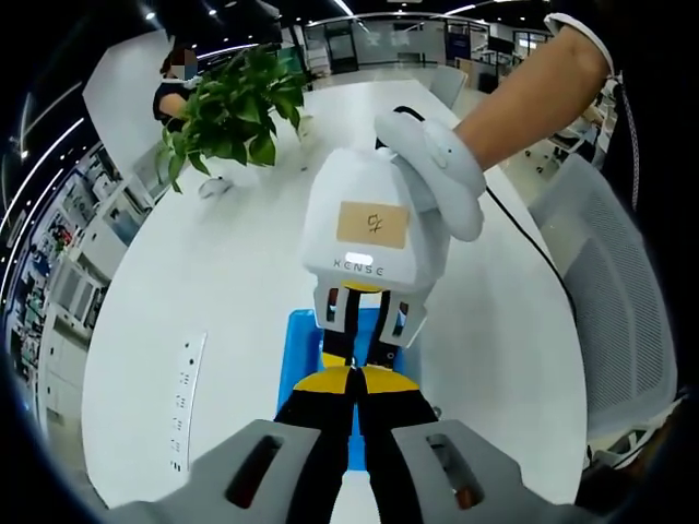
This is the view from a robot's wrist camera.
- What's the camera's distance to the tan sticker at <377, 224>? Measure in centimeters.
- 8.4 cm
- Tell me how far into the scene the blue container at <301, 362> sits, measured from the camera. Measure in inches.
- 9.7 in
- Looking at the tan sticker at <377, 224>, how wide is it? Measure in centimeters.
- 1.5 cm
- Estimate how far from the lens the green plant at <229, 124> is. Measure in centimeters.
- 35.5 cm
